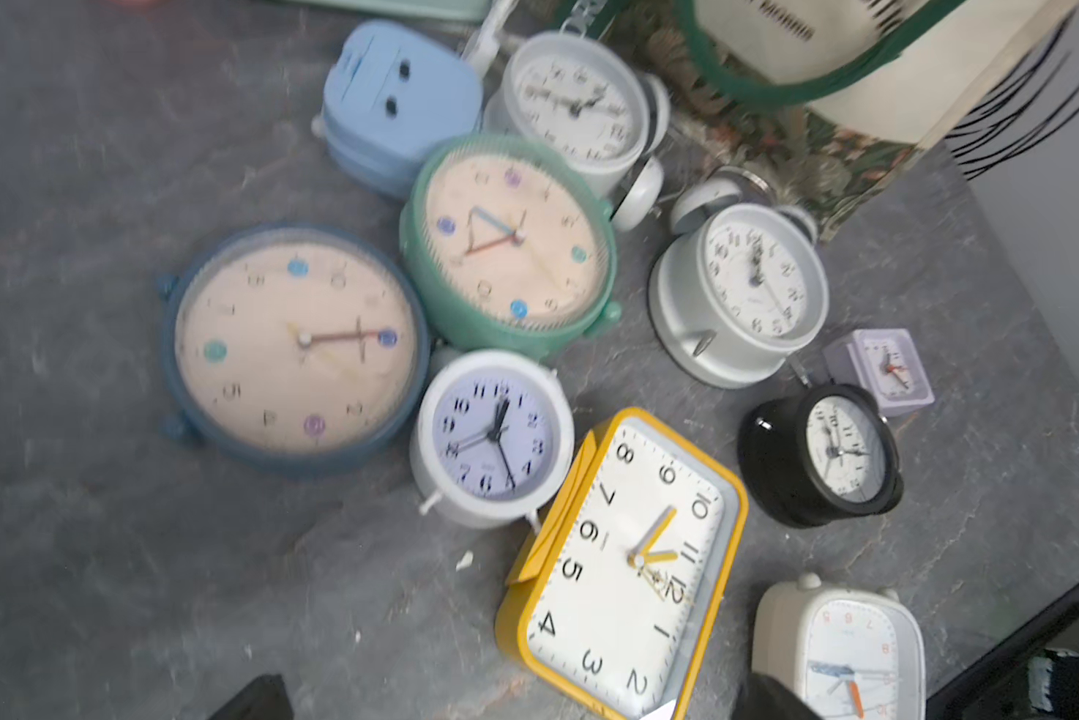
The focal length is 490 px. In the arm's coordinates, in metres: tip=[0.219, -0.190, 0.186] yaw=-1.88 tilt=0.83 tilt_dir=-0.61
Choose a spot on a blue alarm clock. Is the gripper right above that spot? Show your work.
Blue alarm clock: pixel (294, 346)
Spot straight below the gripper: (411, 626)
Offset right in the picture ≈ -0.070 m
Offset up in the picture ≈ 0.127 m
Picture right, in the arm's axes = (cos(yaw), sin(yaw)) = (cos(-1.88), sin(-1.88)) = (-0.304, -0.953)
Picture up, in the arm's axes = (-sin(yaw), cos(yaw)) = (0.953, -0.304)
Move = offset right × picture right + offset up × picture up = -0.070 × (-0.304, -0.953) + 0.127 × (0.953, -0.304) = (0.142, 0.028) m
Goal = tip + move = (0.219, -0.190) + (0.142, 0.028) = (0.361, -0.162) m
Length of the move = √(0.142² + 0.028²) = 0.145 m
Lined up (within 0.02 m)? 0.145 ≥ 0.02, so no
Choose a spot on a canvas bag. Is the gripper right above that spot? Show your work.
Canvas bag: pixel (894, 45)
Spot straight below the gripper: (411, 626)
Offset right in the picture ≈ 0.232 m
Offset up in the picture ≈ 0.288 m
Picture right, in the arm's axes = (cos(yaw), sin(yaw)) = (cos(-1.88), sin(-1.88)) = (-0.304, -0.953)
Picture up, in the arm's axes = (-sin(yaw), cos(yaw)) = (0.953, -0.304)
Move = offset right × picture right + offset up × picture up = 0.232 × (-0.304, -0.953) + 0.288 × (0.953, -0.304) = (0.204, -0.309) m
Goal = tip + move = (0.219, -0.190) + (0.204, -0.309) = (0.423, -0.499) m
Length of the move = √(0.204² + (-0.309)²) = 0.370 m
Lined up (within 0.02 m)? 0.370 ≥ 0.02, so no
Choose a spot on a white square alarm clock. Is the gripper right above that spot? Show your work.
White square alarm clock: pixel (870, 359)
Spot straight below the gripper: (411, 626)
Offset right in the picture ≈ 0.325 m
Offset up in the picture ≈ 0.170 m
Picture right, in the arm's axes = (cos(yaw), sin(yaw)) = (cos(-1.88), sin(-1.88)) = (-0.304, -0.953)
Picture up, in the arm's axes = (-sin(yaw), cos(yaw)) = (0.953, -0.304)
Move = offset right × picture right + offset up × picture up = 0.325 × (-0.304, -0.953) + 0.170 × (0.953, -0.304) = (0.063, -0.361) m
Goal = tip + move = (0.219, -0.190) + (0.063, -0.361) = (0.282, -0.551) m
Length of the move = √(0.063² + (-0.361)²) = 0.366 m
Lined up (within 0.02 m)? 0.366 ≥ 0.02, so no
